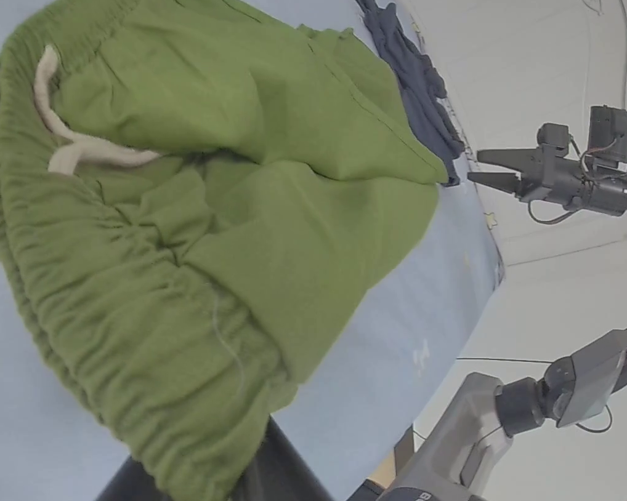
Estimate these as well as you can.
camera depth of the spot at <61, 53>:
9 centimeters
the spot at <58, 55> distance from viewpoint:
9 centimeters
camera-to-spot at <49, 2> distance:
11 centimeters
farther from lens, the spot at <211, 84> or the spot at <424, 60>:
the spot at <424, 60>
